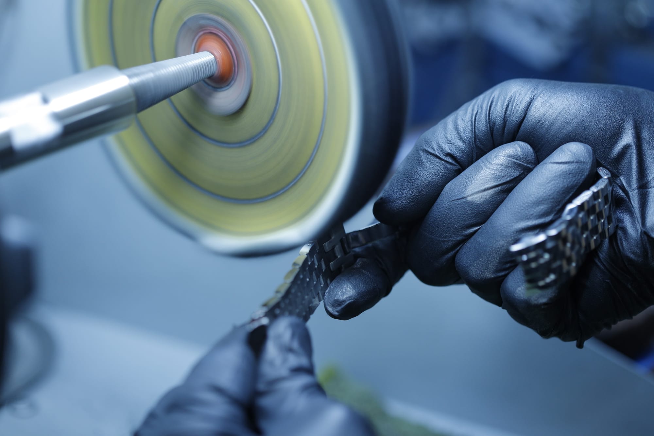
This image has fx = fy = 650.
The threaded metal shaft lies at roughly 8.0 inches from the camera.
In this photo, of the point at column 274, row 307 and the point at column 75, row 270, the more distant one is the point at column 75, row 270.
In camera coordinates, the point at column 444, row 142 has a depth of 8.9 inches.
